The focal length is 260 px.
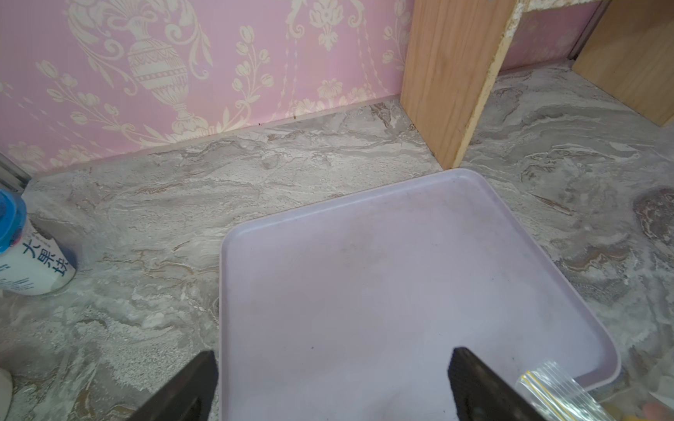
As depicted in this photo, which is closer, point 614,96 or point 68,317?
point 68,317

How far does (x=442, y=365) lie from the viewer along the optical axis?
25.7cm

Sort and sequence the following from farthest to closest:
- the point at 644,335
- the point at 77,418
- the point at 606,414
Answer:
the point at 644,335 → the point at 77,418 → the point at 606,414

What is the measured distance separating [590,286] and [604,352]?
0.071 meters

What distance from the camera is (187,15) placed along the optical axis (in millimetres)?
382

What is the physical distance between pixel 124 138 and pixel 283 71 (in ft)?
1.048

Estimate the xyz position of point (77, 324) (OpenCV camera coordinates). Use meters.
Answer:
(-0.304, 0.124, 0.300)

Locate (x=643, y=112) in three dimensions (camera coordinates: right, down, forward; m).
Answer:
(0.537, -0.161, 0.465)

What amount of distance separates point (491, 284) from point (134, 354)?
40.3 centimetres

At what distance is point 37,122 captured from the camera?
0.427 metres

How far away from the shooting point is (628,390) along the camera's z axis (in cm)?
24.2

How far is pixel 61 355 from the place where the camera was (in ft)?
0.921

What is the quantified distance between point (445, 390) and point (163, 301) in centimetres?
32.4

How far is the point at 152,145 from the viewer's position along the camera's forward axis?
506 millimetres

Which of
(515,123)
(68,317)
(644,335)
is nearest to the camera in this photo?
(644,335)

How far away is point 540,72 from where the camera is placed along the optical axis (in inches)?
22.19

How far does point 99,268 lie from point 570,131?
74.9cm

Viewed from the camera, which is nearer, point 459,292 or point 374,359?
point 374,359

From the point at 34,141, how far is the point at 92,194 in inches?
6.01

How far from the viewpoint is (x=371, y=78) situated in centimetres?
53.1

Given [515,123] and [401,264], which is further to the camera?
[515,123]

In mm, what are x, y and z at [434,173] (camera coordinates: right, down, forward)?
(144, -52, 391)

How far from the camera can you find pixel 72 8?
34.6 cm
